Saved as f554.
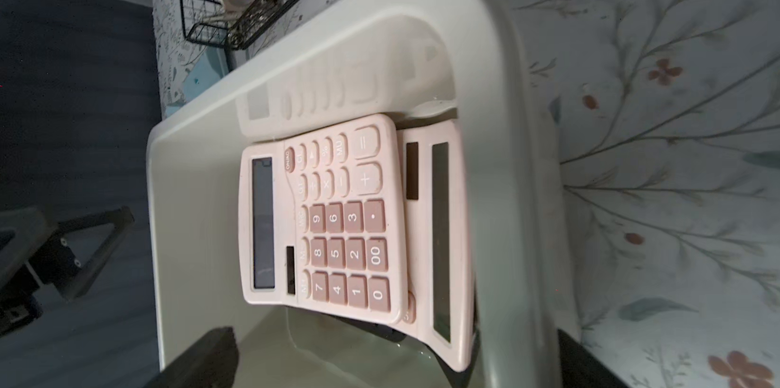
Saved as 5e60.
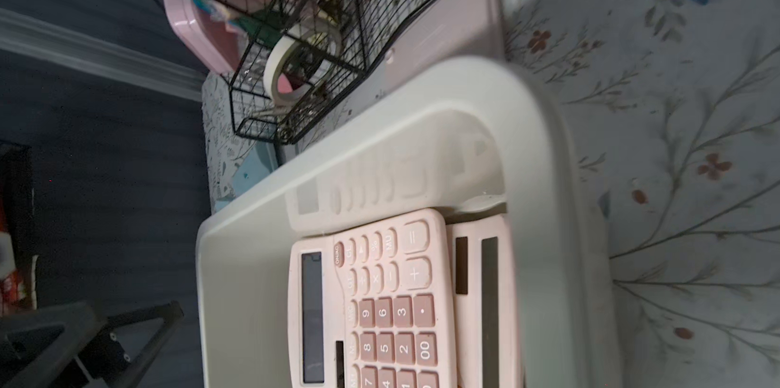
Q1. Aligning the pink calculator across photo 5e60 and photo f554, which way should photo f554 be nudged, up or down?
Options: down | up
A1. down

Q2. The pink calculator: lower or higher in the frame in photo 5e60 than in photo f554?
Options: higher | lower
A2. lower

